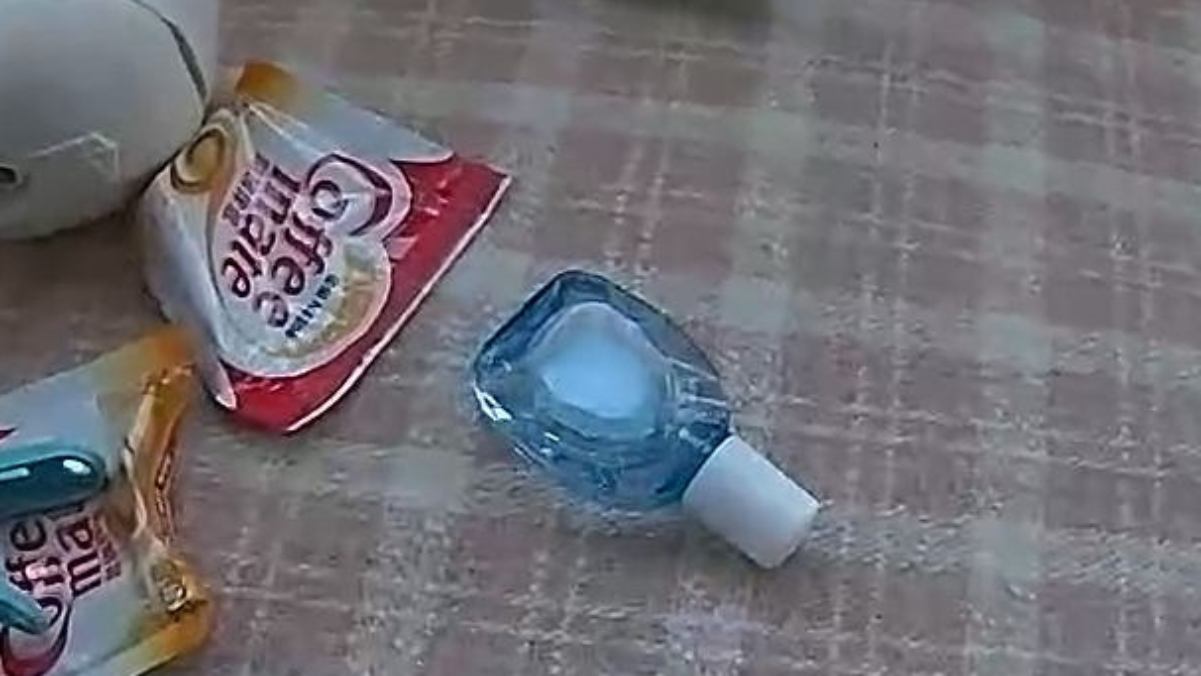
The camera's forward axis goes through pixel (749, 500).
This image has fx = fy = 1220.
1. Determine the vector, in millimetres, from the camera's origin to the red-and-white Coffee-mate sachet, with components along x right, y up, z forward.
(-74, 45, 197)
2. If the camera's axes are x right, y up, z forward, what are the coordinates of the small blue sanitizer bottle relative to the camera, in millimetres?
(-16, 16, 179)
